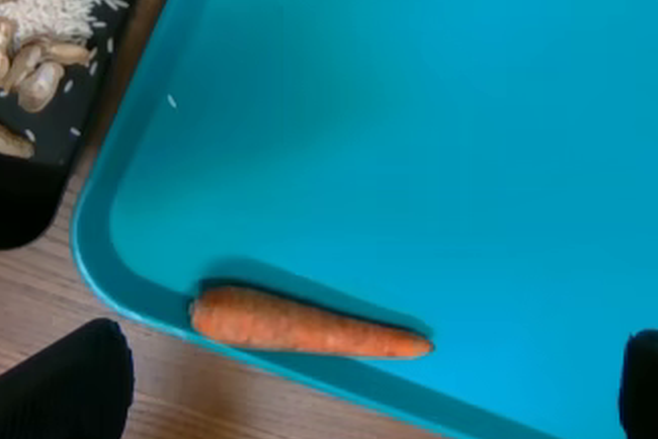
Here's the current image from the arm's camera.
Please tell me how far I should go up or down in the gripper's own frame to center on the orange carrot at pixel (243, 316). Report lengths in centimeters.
Down 15.6 centimeters
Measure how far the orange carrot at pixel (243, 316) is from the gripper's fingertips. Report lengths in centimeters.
Approx. 24.5 centimeters
